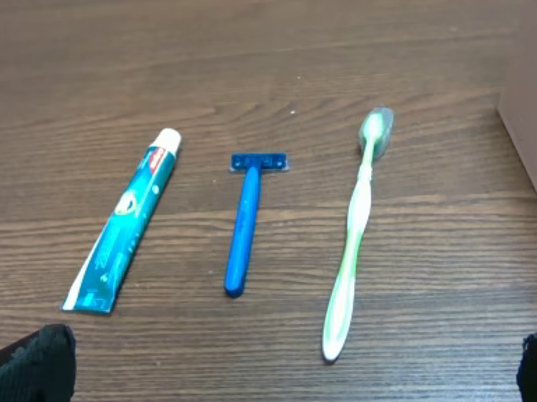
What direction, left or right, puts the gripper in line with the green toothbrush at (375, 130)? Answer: Easy: right.
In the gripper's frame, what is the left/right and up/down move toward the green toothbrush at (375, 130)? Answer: Go 53 mm to the right and 34 mm down.
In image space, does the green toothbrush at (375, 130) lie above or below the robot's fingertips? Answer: In the 2D image, the green toothbrush at (375, 130) is above the robot's fingertips.
